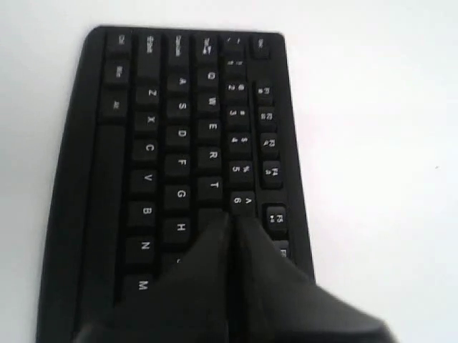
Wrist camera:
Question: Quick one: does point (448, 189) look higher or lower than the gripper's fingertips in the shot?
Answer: higher

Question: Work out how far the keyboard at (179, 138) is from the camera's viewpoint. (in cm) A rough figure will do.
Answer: 21 cm

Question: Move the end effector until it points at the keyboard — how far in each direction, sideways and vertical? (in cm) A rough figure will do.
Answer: 3 cm to the left, 1 cm up

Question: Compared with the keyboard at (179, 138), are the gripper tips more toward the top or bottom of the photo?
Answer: bottom

